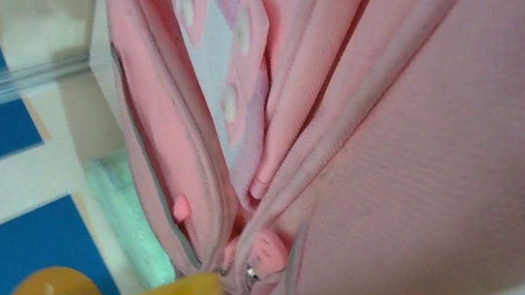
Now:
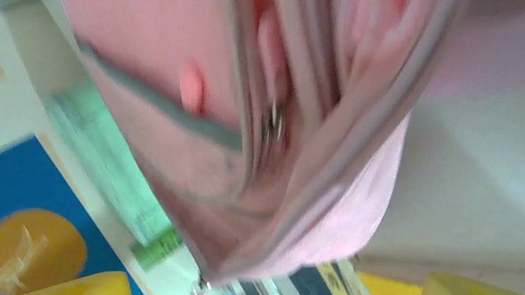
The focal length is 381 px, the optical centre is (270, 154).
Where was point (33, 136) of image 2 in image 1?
[68, 196]
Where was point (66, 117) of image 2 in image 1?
[109, 181]
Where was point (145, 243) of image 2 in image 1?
out of view
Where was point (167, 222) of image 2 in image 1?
hidden
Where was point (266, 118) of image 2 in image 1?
moved
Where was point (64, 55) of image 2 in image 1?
[105, 121]
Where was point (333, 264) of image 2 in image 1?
out of view
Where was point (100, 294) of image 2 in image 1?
on the gripper
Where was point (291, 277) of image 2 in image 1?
out of view
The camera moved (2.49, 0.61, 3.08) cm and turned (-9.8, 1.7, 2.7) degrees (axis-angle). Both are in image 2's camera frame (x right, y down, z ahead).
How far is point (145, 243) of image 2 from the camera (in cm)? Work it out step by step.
Same point in image 1: out of view, so can't triangulate
Estimated depth ≈ 57.6 cm
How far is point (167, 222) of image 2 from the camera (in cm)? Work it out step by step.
Same point in image 1: hidden, so can't triangulate
Estimated depth ≈ 58.0 cm
